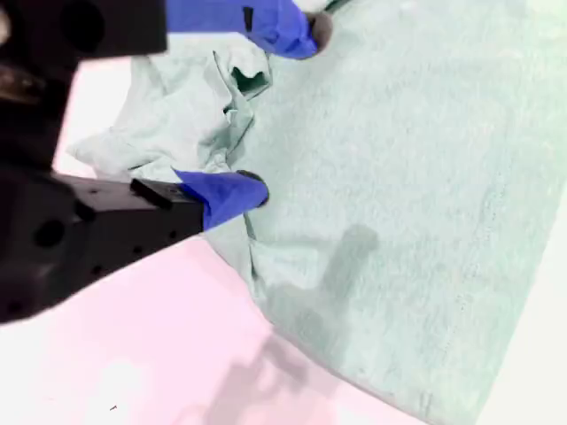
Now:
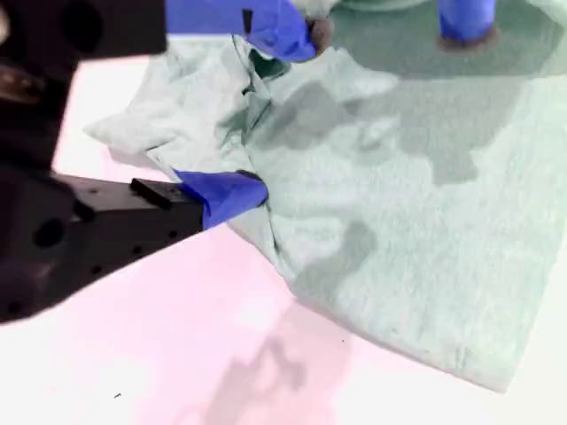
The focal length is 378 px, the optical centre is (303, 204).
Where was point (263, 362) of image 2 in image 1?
[264, 363]
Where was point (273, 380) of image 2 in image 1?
[272, 385]
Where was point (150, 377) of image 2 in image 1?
[149, 381]
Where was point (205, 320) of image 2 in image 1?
[203, 324]
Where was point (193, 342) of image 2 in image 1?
[192, 345]
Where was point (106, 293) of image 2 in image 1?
[105, 296]
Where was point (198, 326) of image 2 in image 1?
[196, 329]
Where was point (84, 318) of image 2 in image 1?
[83, 321]
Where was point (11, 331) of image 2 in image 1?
[10, 334]
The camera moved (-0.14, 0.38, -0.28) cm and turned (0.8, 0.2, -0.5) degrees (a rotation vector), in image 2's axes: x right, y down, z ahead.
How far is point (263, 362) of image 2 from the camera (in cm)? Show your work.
Same point in image 1: (264, 363)
Lens distortion: too large to triangulate
Depth by eye ≈ 18.5 cm
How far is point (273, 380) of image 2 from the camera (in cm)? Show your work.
Same point in image 1: (272, 385)
Lens distortion: too large to triangulate
Depth by eye ≈ 18.0 cm
